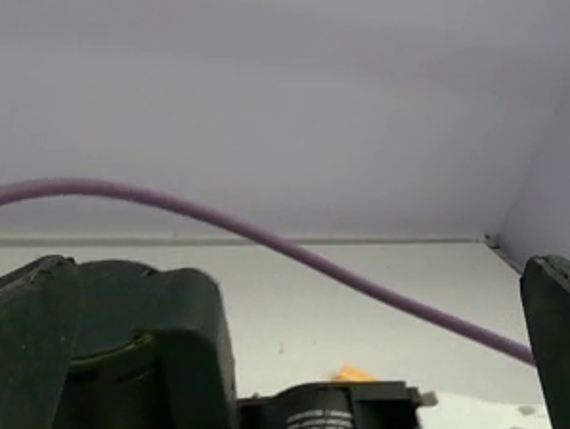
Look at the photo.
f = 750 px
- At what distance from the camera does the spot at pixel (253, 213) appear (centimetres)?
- 97.6cm
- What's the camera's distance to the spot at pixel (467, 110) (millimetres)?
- 1038mm
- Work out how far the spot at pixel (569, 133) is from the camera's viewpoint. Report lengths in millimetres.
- 1094mm
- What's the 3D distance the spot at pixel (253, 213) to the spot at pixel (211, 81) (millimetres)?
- 201mm
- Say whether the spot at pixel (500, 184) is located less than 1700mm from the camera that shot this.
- yes
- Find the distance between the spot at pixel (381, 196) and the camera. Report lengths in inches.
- 41.6in
